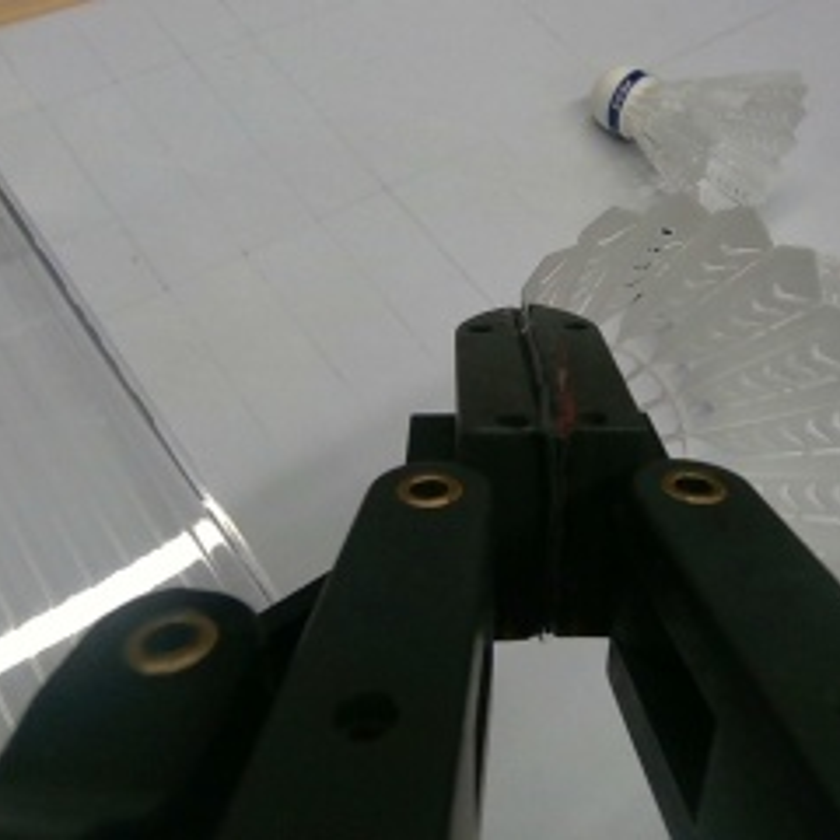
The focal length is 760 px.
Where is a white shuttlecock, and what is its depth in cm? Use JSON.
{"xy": [708, 127], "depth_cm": 26.5}
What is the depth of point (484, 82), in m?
0.33
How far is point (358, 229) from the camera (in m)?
0.28
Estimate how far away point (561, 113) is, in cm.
32.4
